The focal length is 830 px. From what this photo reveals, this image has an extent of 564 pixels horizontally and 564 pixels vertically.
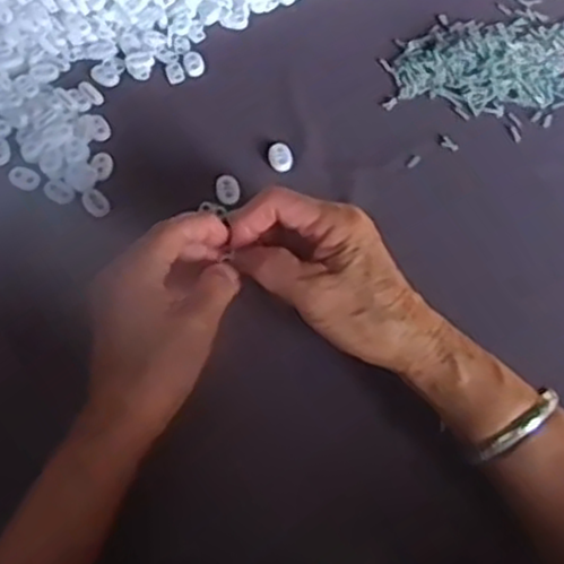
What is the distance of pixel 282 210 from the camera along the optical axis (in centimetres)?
47.6

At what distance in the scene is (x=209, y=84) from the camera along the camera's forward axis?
2.058ft

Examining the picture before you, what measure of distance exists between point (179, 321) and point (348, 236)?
105 mm

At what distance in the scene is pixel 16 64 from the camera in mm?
592

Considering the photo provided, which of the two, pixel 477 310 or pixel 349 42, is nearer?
pixel 477 310

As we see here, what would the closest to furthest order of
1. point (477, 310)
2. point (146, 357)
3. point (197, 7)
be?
1. point (146, 357)
2. point (477, 310)
3. point (197, 7)

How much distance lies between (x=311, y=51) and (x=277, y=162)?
12.2cm

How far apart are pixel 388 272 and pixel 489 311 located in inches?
4.93

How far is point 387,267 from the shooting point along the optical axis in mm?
469

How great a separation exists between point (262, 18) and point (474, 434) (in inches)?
14.78

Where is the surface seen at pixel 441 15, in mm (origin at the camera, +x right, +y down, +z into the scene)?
(135, -226, 705)

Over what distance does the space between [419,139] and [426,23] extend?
135 mm

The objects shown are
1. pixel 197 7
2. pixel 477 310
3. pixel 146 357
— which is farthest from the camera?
pixel 197 7

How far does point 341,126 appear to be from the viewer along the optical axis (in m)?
0.62

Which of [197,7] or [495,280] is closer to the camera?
[495,280]

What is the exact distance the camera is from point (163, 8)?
0.64 meters

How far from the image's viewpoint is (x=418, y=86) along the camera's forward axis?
2.129 ft

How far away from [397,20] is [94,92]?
0.878 feet

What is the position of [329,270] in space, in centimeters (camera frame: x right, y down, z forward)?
(2.5, -0.7, 46.7)

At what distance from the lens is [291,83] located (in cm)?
64.1

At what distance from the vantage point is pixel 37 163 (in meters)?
0.56

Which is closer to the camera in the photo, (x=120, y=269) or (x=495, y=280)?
(x=120, y=269)

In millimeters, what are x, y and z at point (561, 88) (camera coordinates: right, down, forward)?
(216, -152, 668)
